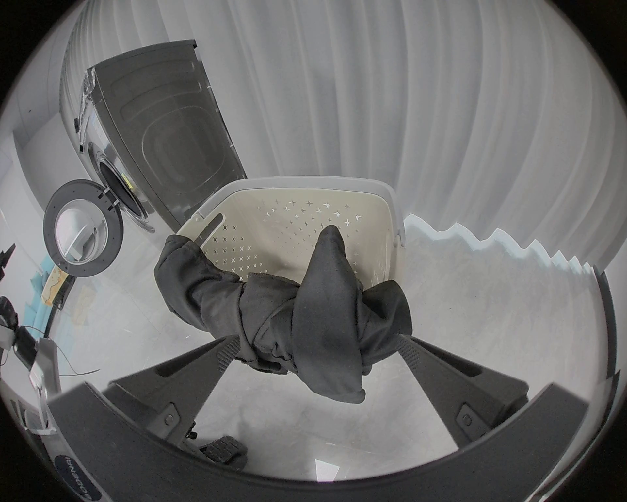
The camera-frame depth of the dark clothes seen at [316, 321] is 4.9 inches.
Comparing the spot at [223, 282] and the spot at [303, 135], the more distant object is the spot at [303, 135].
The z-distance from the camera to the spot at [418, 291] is 19.4 inches.
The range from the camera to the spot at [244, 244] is 17.9 inches.
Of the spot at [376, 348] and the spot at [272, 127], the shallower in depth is the spot at [376, 348].
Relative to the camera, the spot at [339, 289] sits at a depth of 4.9 inches.
